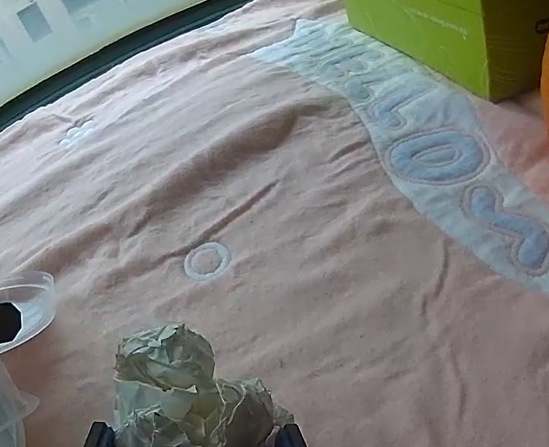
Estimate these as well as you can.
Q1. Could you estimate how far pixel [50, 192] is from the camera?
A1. Somewhere near 35.9 cm.

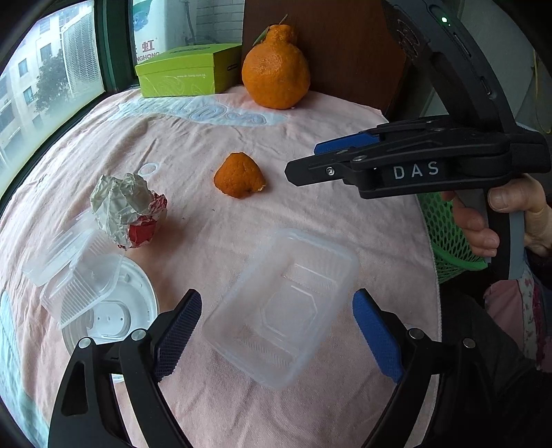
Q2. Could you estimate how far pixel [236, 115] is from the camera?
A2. Somewhere near 27.6 cm.

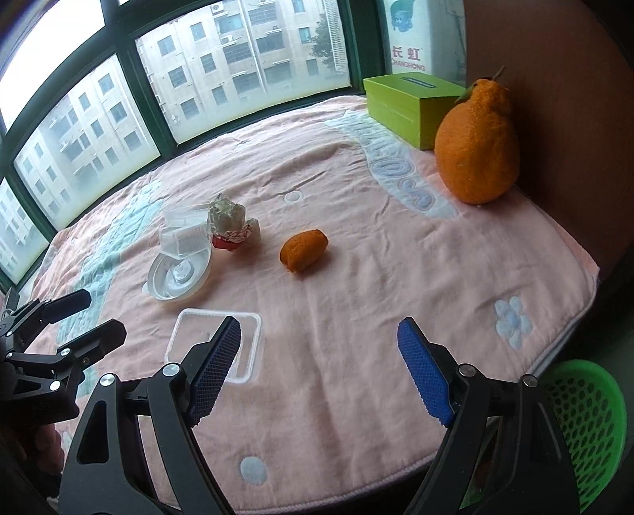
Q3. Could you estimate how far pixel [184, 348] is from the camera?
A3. Somewhere near 19.7 cm.

